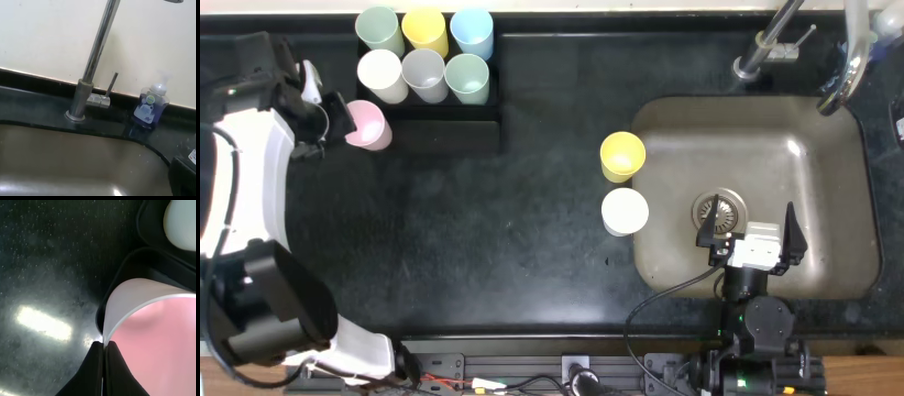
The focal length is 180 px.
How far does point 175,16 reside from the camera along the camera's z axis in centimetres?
48.1

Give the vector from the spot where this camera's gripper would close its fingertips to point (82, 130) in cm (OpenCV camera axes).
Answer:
(-2.7, 3.9, 28.6)

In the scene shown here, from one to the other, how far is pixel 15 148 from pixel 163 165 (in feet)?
0.998

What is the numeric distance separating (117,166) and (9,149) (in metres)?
0.230

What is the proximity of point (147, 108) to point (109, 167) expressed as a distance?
7.55 inches

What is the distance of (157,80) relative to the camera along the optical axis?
1.827 ft

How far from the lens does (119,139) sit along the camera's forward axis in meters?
0.411

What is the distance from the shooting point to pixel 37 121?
1.186 ft

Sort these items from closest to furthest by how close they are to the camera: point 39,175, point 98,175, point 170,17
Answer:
point 39,175, point 98,175, point 170,17

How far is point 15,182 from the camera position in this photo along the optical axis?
0.296m

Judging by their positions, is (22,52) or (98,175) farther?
(22,52)

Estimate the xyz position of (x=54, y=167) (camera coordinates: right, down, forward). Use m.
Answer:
(-0.087, 0.138, 0.347)

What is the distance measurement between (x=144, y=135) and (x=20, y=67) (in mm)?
362

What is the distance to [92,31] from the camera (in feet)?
1.468

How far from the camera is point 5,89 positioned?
0.437m

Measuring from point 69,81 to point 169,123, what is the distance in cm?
33.4

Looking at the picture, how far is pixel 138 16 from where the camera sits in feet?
1.503

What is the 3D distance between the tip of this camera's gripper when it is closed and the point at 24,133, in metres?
0.272

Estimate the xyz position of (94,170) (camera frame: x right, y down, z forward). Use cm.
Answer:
(-0.9, 15.4, 37.8)

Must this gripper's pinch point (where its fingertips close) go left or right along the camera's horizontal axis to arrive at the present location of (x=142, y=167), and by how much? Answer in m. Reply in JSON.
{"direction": "right", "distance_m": 0.107}

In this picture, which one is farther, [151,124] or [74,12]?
[151,124]

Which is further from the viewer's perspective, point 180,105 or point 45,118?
point 180,105

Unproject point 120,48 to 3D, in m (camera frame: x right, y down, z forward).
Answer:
(0.058, -0.132, 0.484)

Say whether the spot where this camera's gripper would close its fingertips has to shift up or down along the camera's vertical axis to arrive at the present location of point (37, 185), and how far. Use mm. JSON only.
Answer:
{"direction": "down", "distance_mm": 125}

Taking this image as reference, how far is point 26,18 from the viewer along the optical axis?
15.79 inches

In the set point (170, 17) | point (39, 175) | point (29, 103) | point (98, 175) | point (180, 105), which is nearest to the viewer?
point (39, 175)

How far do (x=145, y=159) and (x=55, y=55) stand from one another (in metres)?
0.332
